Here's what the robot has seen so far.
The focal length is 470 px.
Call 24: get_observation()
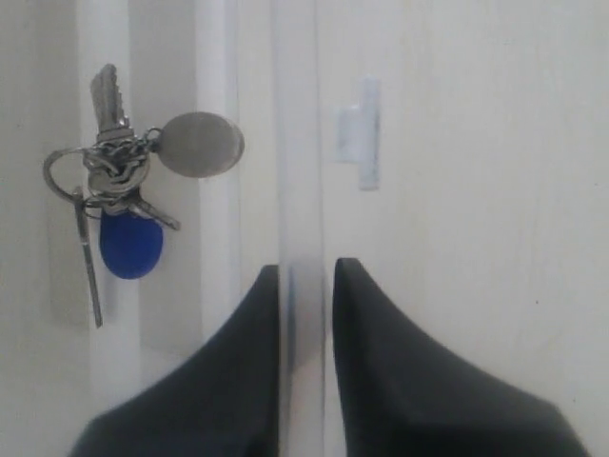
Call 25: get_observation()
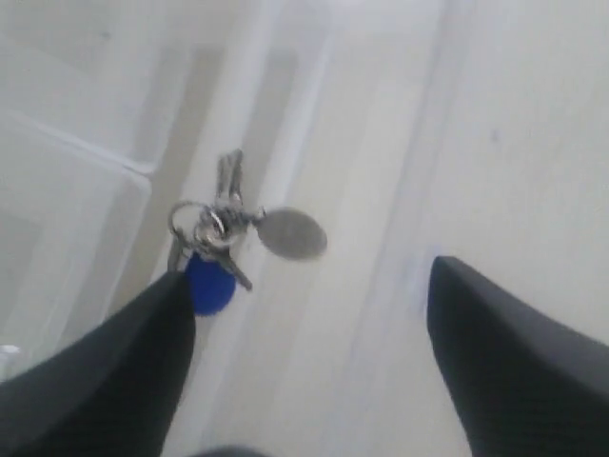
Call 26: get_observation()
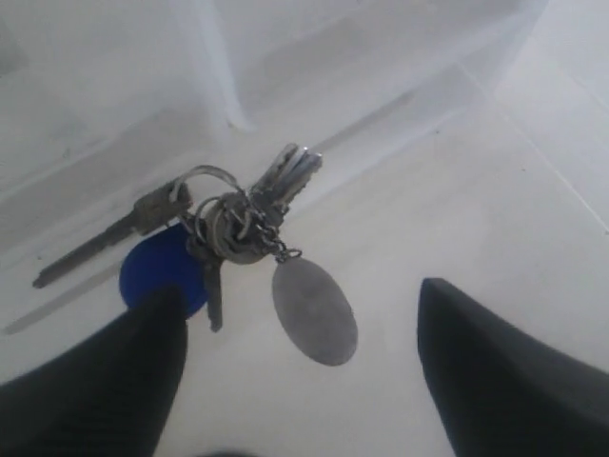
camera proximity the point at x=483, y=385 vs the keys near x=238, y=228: The point at x=483, y=385
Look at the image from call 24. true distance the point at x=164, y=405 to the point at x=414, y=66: 190 mm
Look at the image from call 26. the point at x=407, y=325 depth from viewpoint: 244 mm
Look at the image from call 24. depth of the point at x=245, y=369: 73 mm
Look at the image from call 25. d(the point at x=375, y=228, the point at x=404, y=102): 92 mm
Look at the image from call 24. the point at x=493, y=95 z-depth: 198 mm
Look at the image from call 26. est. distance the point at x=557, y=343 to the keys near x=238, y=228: 178 mm
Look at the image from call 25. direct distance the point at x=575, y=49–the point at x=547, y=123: 48 mm
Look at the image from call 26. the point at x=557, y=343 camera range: 238 mm
